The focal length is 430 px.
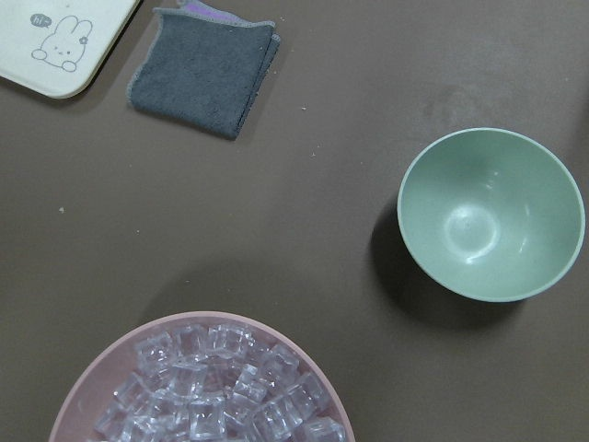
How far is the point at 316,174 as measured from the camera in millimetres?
398

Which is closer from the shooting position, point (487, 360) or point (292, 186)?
point (487, 360)

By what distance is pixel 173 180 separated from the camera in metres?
0.412

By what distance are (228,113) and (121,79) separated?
0.435 ft

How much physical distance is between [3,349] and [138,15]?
36.4cm

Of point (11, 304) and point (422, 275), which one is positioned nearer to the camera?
point (422, 275)

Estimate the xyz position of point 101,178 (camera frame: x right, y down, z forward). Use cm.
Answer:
(-19.1, -4.1, 42.0)

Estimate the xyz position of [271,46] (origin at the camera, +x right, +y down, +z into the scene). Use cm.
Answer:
(-2.4, -17.5, 43.1)

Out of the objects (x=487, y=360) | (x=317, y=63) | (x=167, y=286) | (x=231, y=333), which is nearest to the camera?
(x=231, y=333)

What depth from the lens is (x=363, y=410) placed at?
0.343 metres

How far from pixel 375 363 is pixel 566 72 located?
12.72 inches

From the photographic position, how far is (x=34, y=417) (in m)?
0.368

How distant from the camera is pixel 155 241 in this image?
398 millimetres

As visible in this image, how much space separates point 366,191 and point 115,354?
243mm

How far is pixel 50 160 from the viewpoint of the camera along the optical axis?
0.431 metres

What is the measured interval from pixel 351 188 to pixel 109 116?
258mm

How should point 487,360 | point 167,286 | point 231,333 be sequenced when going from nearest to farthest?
point 231,333 < point 487,360 < point 167,286

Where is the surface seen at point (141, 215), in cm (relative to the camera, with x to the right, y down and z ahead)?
(-14.7, -0.4, 40.6)

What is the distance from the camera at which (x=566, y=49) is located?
0.405 meters

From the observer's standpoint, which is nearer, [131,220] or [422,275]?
[422,275]

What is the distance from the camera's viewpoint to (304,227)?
0.387 meters

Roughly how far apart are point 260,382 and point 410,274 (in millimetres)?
157

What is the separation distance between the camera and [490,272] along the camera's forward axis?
0.345 meters
